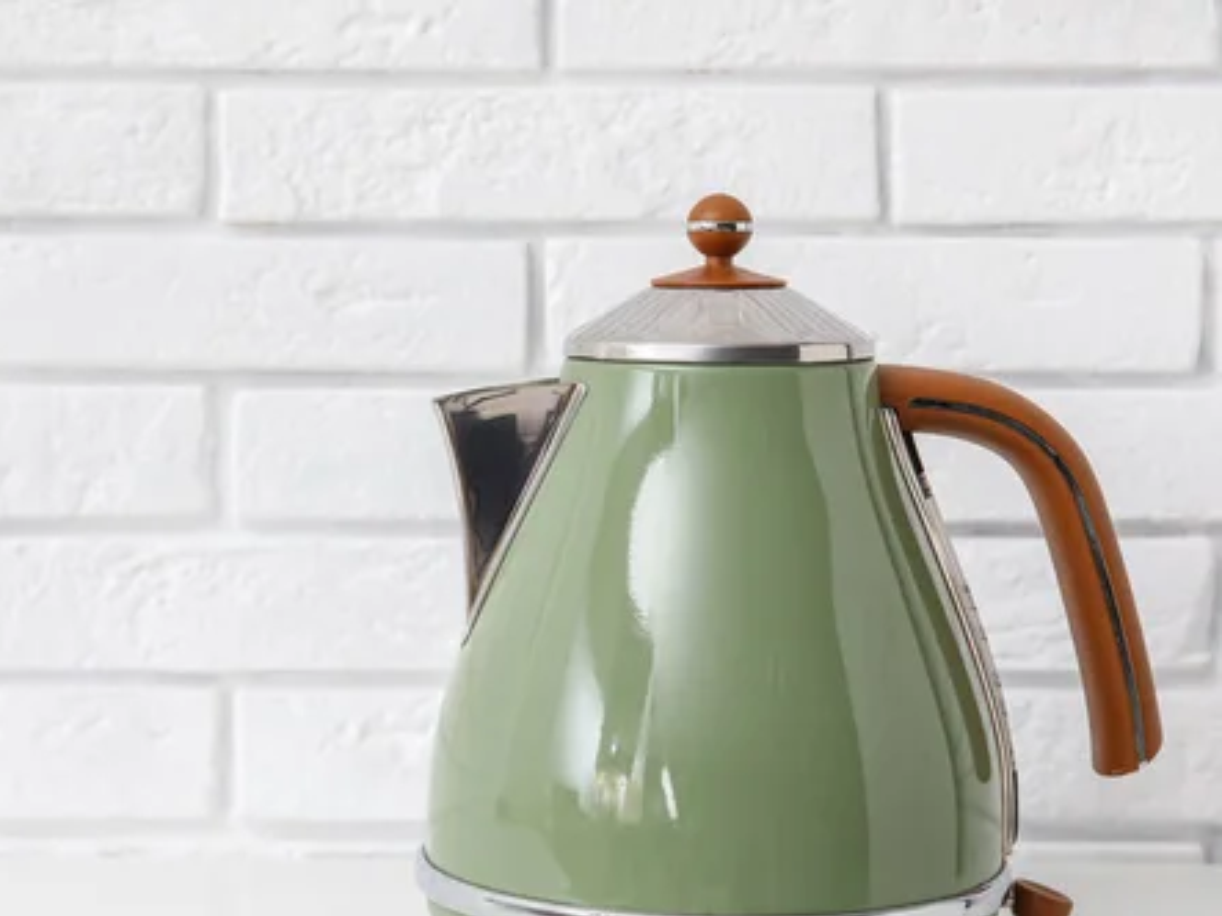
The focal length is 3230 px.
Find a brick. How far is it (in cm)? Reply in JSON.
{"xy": [547, 150], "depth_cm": 119.9}
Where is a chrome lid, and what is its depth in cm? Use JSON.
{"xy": [718, 310], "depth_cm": 98.1}
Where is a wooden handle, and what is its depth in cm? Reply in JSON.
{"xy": [1066, 544], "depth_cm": 102.3}
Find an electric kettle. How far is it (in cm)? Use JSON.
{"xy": [743, 669], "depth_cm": 94.1}
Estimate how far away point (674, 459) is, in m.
0.963
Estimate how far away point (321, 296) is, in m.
1.205
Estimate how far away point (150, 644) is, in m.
1.221
